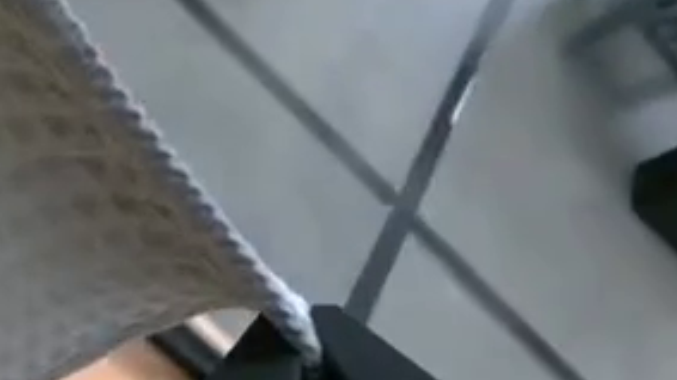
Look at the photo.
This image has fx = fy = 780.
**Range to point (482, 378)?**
213.0 centimetres

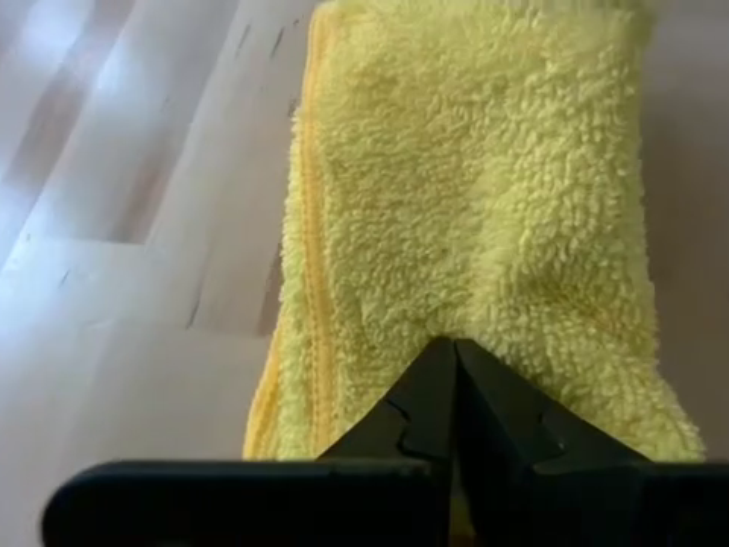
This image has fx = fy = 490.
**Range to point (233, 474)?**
3.4 centimetres

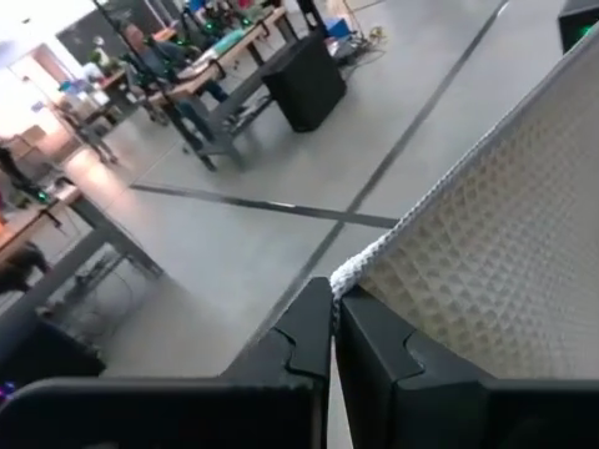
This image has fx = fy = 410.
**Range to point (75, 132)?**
456.6 centimetres

